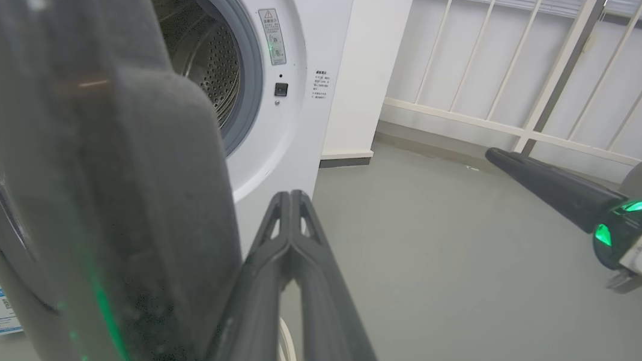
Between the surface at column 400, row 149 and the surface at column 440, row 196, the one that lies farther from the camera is the surface at column 400, row 149.
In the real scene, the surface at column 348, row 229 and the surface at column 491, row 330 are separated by 0.47 m, point to point.
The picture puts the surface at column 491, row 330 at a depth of 0.75 m.
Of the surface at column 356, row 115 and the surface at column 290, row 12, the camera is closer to the surface at column 290, row 12.
